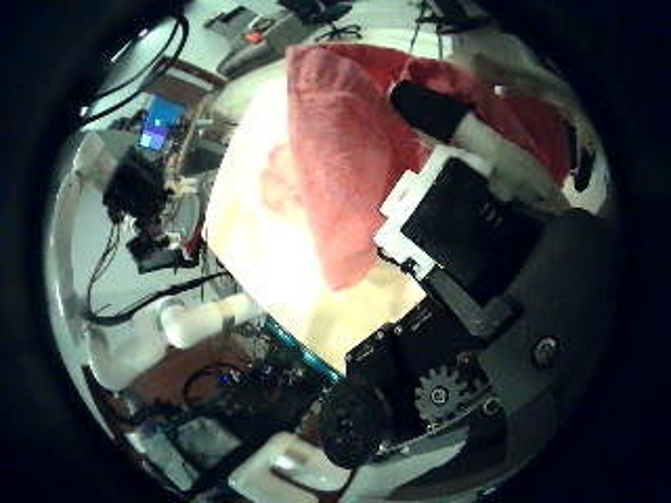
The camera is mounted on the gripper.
Q1. I need to know: is the surface at 248,332 nearer the camera than the surface at 256,239 is? (Y/N)
A1. N.

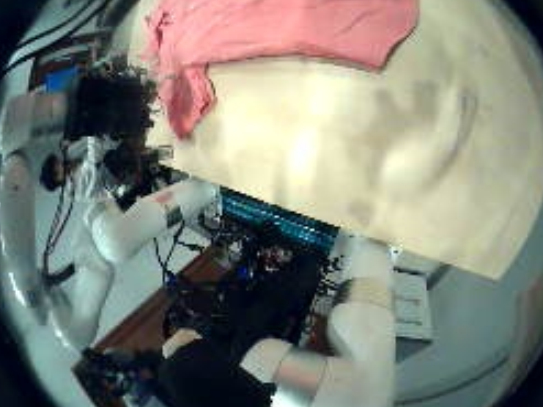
Q2. I need to know: is the surface at 234,91 nearer the camera than the surface at 198,236 is? (Y/N)
A2. Y.

